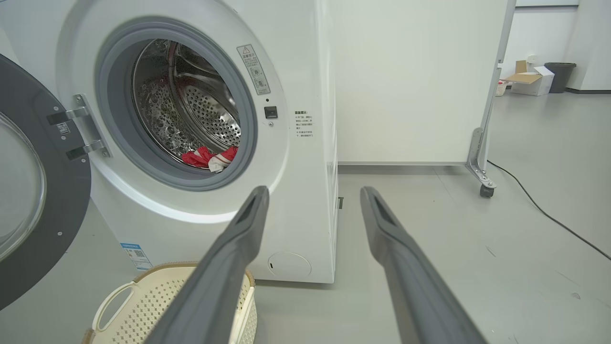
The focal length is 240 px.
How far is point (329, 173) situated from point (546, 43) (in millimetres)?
3195

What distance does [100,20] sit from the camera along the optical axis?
352 mm

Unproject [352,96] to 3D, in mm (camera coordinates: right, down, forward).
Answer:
(179, -280, 888)

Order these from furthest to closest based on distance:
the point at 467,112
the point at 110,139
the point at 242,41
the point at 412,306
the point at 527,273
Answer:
the point at 467,112 → the point at 527,273 → the point at 110,139 → the point at 242,41 → the point at 412,306

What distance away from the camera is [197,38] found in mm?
346

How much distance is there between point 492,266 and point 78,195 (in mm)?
944

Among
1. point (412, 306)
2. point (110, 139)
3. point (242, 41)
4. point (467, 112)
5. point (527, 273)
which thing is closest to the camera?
point (412, 306)

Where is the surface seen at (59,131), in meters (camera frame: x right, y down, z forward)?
(-0.426, -0.068, 0.388)

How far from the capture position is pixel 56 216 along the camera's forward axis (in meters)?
0.380

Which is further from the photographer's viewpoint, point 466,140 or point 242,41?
point 466,140

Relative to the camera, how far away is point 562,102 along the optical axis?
182.2 centimetres

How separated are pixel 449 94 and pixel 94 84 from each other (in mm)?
993

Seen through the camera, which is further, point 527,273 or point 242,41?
point 527,273

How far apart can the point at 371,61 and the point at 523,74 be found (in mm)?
2352

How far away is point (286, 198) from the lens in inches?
17.71

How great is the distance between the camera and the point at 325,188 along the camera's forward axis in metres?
0.429

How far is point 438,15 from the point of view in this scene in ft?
2.336

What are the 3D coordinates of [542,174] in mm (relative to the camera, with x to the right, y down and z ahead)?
(996, 14, 951)

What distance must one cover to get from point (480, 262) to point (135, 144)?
2.874ft

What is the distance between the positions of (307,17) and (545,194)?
1.072 m

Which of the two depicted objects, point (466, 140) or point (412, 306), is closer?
point (412, 306)

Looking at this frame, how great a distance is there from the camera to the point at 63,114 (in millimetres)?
394

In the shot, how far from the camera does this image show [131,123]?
47.6 cm
